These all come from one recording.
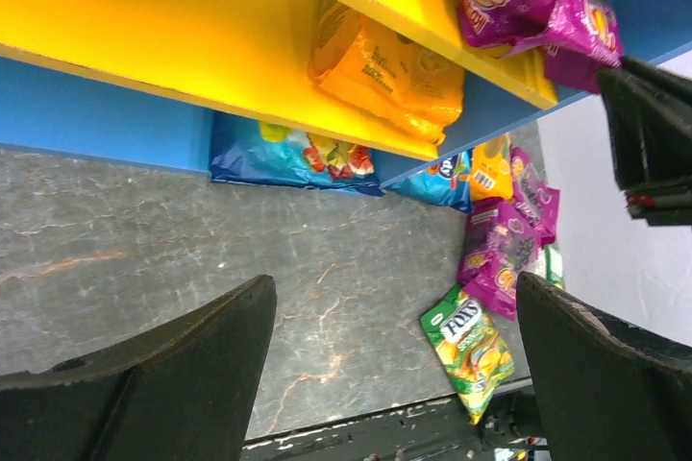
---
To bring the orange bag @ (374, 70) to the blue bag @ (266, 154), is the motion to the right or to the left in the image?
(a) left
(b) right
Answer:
(a) left
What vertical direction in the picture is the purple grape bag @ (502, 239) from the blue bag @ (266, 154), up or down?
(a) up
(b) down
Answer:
(b) down
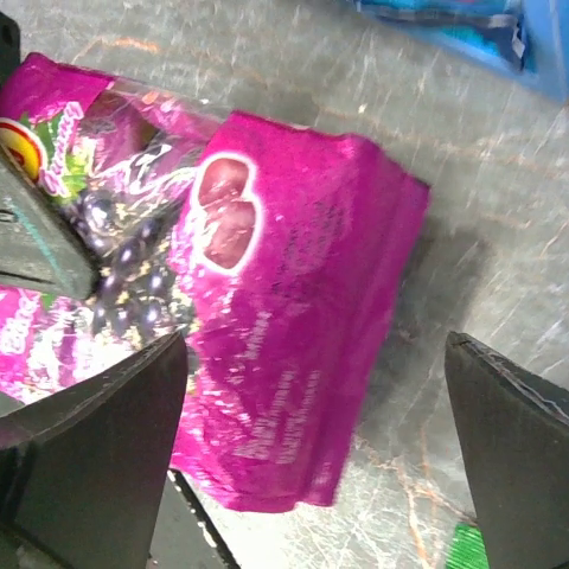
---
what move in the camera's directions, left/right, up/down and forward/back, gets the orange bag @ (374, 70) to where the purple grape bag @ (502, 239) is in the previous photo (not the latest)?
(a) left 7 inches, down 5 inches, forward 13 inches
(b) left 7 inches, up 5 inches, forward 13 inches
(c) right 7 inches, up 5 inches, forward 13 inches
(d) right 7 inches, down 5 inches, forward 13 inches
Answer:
(d) right 7 inches, down 5 inches, forward 13 inches
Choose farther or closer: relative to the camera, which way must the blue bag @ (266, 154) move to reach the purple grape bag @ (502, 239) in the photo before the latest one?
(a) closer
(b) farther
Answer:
(b) farther
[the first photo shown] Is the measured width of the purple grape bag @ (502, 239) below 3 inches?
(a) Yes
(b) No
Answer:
(b) No
